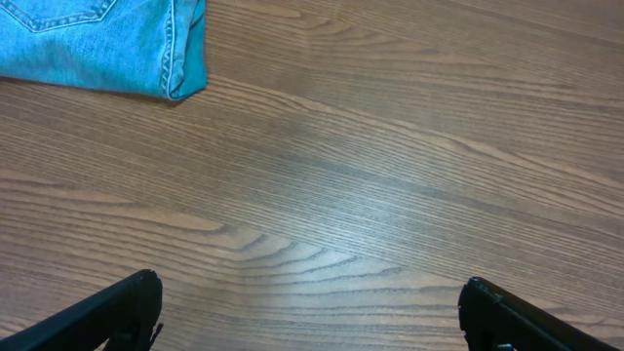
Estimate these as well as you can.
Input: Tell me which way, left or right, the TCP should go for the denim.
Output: left
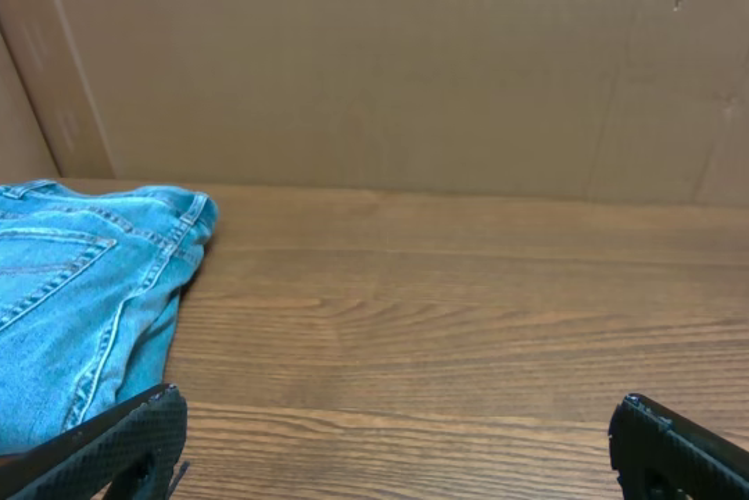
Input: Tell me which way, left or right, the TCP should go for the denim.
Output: left
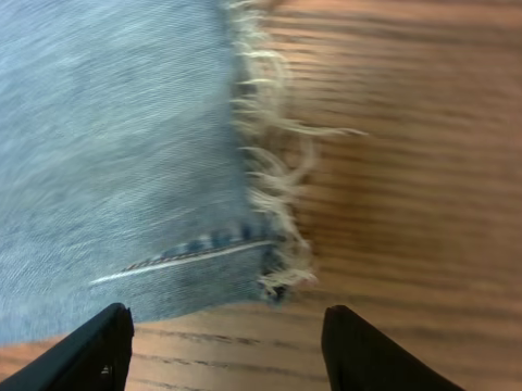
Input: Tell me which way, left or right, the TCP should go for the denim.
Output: left
